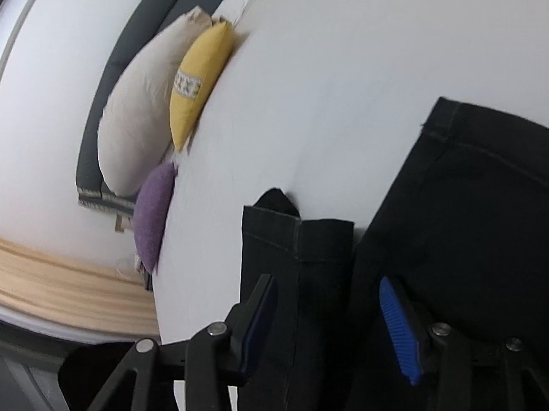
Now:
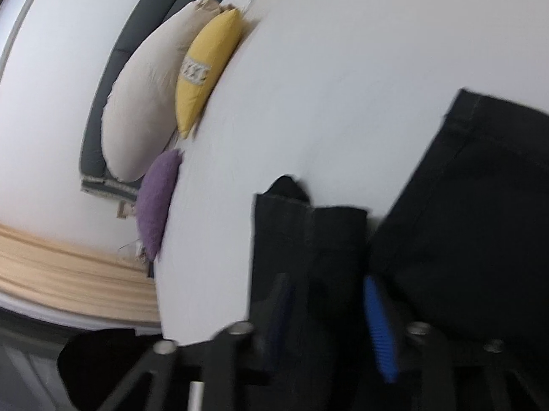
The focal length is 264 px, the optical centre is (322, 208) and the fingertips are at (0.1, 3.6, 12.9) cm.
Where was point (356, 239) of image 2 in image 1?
[341, 251]
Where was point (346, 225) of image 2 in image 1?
[333, 236]
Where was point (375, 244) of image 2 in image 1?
[359, 254]
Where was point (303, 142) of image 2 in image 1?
[293, 154]
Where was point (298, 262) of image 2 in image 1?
[287, 273]
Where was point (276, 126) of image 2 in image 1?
[267, 139]
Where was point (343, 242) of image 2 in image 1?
[329, 254]
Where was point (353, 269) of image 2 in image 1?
[338, 279]
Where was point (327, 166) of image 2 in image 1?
[316, 177]
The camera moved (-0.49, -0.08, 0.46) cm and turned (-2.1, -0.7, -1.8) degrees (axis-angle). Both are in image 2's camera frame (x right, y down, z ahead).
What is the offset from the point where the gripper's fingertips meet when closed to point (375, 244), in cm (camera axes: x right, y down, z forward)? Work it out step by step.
Same point in image 1: (359, 254)
Lens distortion: too large to triangulate
Depth ≈ 13.6 cm
Right of the camera = (x - centre x) × depth / focal length = (375 - 322) × 13.6 / 264 = 2.7 cm
Down from the camera = (y - centre y) × depth / focal length = (244 - 208) × 13.6 / 264 = 1.9 cm
Offset = (right, down, depth) - fingertips = (2.7, 1.9, 13.6) - (0.1, 3.6, 12.9) = (2.6, -1.7, 0.7) cm
If I closed now, would that point be between the fingertips? maybe
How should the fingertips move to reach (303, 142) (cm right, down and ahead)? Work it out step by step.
Same point in image 1: (293, 154)
Lens distortion: small
Without the rotation = (293, 154) rotated by (2.1, 0.7, 1.8) degrees = (298, 143)
Parallax in x = 298 - 303 = -5 px, too small to triangulate
Depth ≈ 22.5 cm
Right of the camera = (x - centre x) × depth / focal length = (303 - 322) × 22.5 / 264 = -1.6 cm
Down from the camera = (y - centre y) × depth / focal length = (142 - 208) × 22.5 / 264 = -5.6 cm
Offset = (right, down, depth) - fingertips = (-1.6, -5.6, 22.5) - (0.1, 3.6, 12.9) = (-1.7, -9.2, 9.6) cm
If I closed now, would that point be between the fingertips? no
